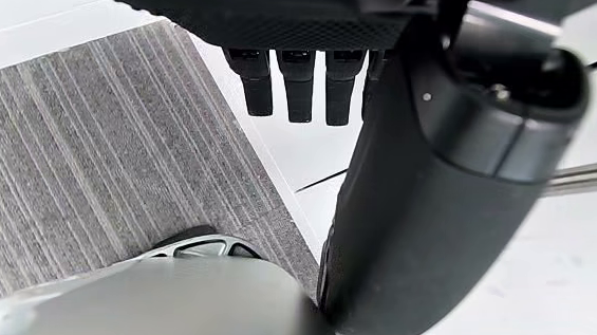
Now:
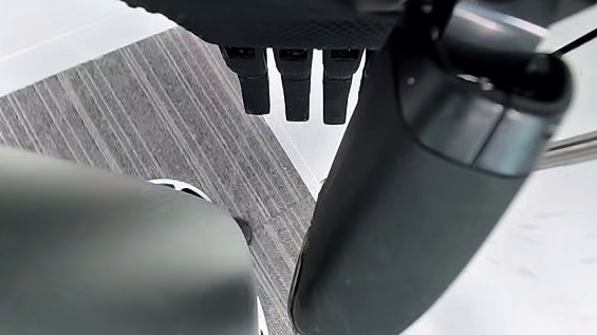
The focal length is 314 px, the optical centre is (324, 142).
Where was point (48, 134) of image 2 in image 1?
[2, 129]
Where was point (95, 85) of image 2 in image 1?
[59, 79]
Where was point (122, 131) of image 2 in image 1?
[85, 130]
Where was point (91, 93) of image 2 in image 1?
[53, 87]
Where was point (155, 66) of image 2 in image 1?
[126, 63]
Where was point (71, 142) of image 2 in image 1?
[27, 138]
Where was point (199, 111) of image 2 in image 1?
[170, 113]
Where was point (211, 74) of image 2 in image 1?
[186, 75]
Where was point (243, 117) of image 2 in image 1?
[218, 122]
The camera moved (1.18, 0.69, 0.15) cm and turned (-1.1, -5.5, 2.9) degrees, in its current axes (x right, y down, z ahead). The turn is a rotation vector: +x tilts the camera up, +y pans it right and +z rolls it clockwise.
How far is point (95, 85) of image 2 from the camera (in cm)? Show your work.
Same point in image 1: (59, 79)
Lens distortion: small
With the camera's turn undone = (59, 79) rotated by (1.1, 5.5, -2.9) degrees = (103, 89)
Parallax in x = 103 - 95 = 8 px, too small to triangulate
Depth ≈ 57.9 cm
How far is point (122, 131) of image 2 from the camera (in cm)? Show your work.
Same point in image 1: (85, 130)
Lens distortion: small
With the camera's turn undone = (85, 130) rotated by (1.1, 5.5, -2.9) degrees = (129, 136)
Parallax in x = 129 - 122 = 7 px, too small to triangulate
Depth ≈ 57.2 cm
